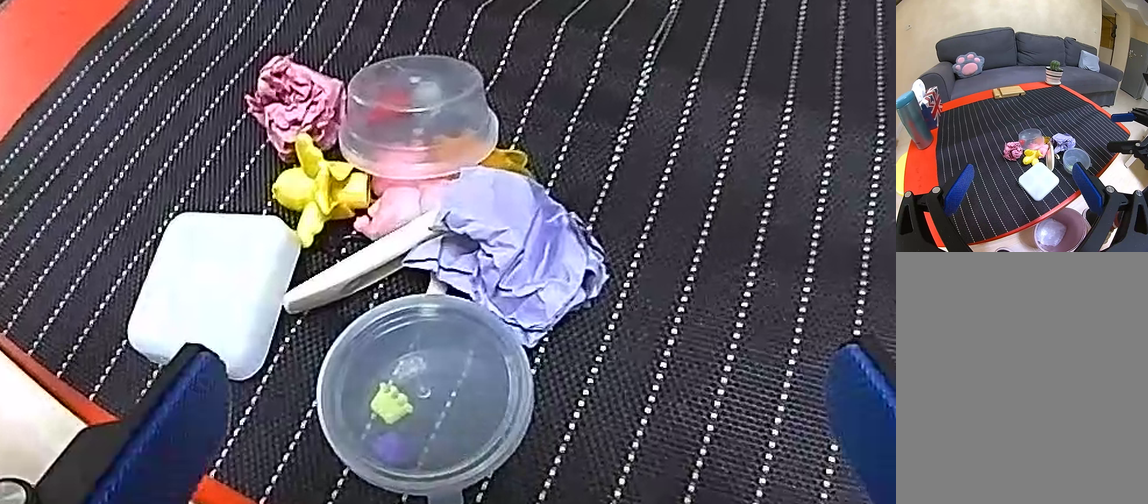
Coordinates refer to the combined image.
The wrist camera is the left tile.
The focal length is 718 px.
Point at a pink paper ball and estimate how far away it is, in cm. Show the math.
Pixel: (294, 101)
Endpoints: (277, 150), (315, 70)
Span in pixels = √((315 - 277)² + (150 - 70)²) = 89 px
Actual span ≈ 3.3 cm
Depth = focal length × actual span / span in pixels = 718 × 3.3 / 89 = 26.6 cm
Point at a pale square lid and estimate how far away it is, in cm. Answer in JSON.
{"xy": [216, 287], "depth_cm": 21.7}
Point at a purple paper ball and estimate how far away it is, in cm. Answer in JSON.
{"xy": [519, 250], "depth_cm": 20.0}
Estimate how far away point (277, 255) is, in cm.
22.3
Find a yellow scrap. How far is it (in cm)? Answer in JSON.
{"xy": [322, 192], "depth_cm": 23.3}
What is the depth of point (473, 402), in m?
0.186
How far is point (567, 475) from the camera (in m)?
0.191
